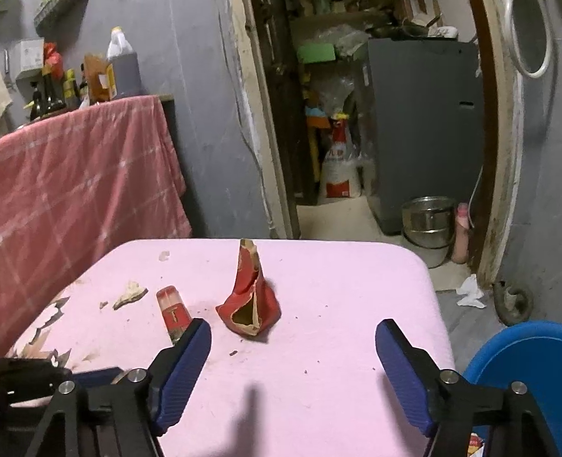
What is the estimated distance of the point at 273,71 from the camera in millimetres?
1268

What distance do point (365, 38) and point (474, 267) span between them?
59.92 inches

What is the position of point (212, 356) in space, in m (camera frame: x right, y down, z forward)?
(-0.051, 0.092, 0.174)

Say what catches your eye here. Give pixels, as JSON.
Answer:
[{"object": "blue bin", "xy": [561, 399]}]

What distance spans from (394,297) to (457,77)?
41.59 inches

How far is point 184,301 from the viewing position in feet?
0.78

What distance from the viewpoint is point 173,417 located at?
6.4 cm

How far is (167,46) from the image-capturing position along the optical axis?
57.6cm

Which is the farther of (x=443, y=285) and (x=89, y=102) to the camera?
(x=443, y=285)

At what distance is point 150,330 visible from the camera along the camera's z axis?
0.678 feet

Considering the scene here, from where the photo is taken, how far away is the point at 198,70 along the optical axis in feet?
1.99

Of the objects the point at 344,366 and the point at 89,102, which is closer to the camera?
the point at 344,366

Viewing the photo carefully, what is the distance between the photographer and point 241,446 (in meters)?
0.11

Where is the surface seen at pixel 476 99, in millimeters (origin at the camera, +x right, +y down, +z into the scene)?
(780, -548, 772)

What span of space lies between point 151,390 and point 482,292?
3.286 ft

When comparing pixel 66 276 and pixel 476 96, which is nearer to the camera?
pixel 66 276

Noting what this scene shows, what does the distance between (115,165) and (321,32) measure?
1.67 metres

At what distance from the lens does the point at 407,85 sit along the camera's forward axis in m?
0.82
